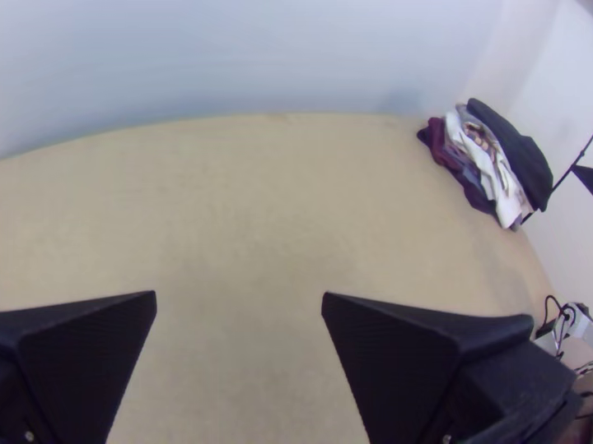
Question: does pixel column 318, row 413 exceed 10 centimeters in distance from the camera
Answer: Yes

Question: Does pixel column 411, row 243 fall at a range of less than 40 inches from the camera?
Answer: Yes

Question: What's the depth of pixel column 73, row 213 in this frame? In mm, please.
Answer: 272 millimeters

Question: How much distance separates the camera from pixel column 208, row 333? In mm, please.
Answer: 254 millimeters

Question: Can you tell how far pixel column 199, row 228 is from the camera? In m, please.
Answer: 0.322 meters

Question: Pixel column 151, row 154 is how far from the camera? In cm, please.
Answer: 36.9 centimeters

